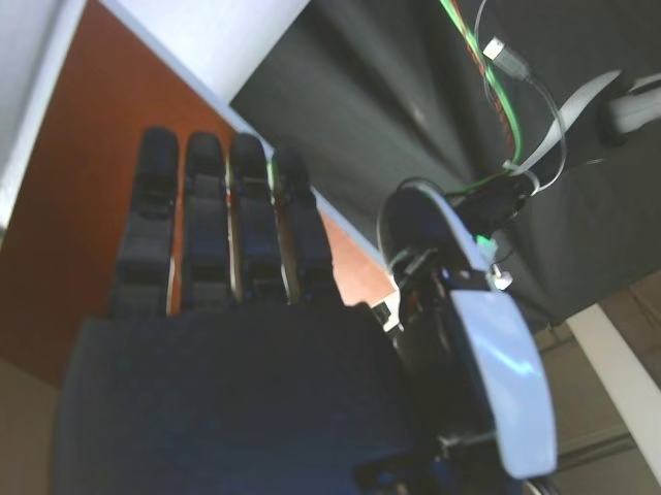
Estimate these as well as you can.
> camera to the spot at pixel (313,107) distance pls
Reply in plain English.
The distance between the lens and the spot at pixel (313,107) is 26.1 in.
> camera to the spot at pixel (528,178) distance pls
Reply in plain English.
The distance between the lens and the spot at pixel (528,178) is 15.3 in.
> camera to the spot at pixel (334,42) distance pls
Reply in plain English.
The distance between the lens and the spot at pixel (334,42) is 23.5 in.
